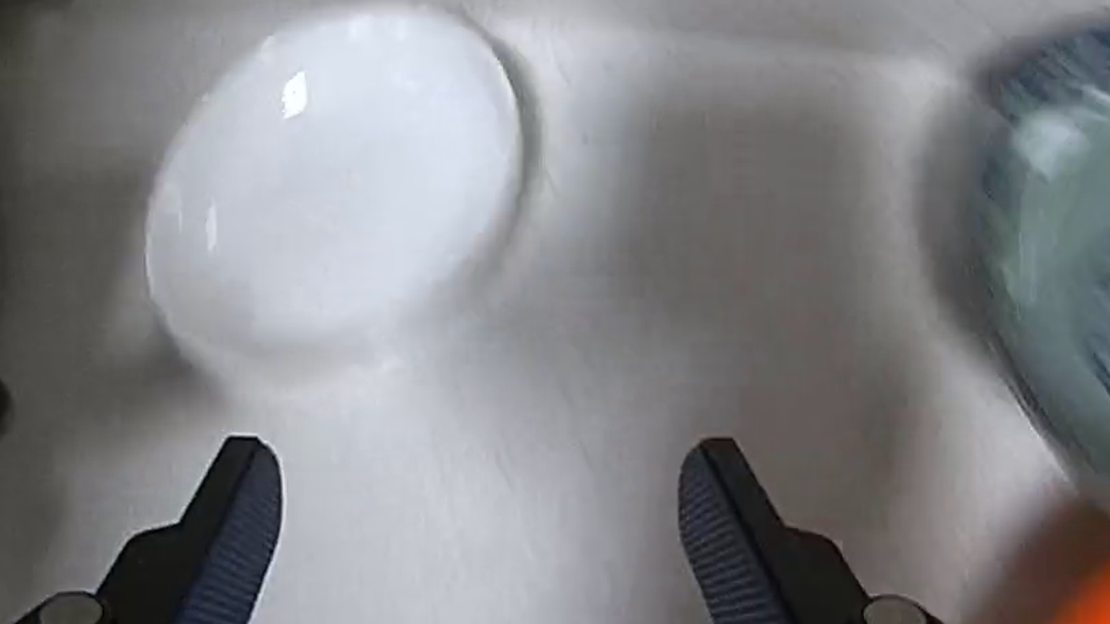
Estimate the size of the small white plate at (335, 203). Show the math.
Actual size ≈ 15.5 cm
Opposite edges: (163, 316), (498, 60)
Apparent size = √((498 − 163)² + (316 − 60)²) = 422 px
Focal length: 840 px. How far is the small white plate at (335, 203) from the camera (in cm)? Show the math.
Distance = focal length × actual size / apparent size = 840 × 15.5 / 422 = 30.9 cm
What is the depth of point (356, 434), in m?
0.254
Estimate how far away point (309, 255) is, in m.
0.294
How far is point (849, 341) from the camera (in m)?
0.211
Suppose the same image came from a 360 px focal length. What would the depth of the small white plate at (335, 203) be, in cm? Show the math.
Distance = focal length × actual size / apparent size = 360 × 15.5 / 422 = 13.2 cm
